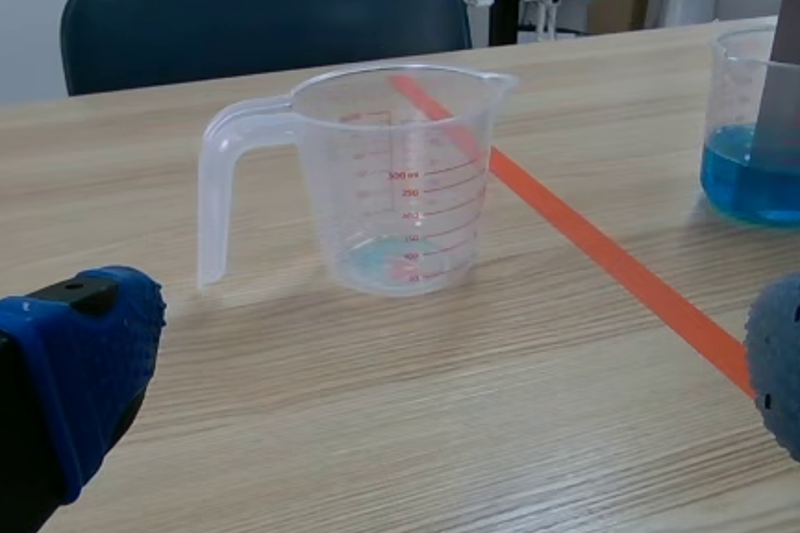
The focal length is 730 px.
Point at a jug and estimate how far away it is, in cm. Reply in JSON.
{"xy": [393, 137], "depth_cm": 27.5}
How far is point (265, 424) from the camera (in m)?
0.27
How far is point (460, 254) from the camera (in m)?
0.32
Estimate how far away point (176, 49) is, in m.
0.74
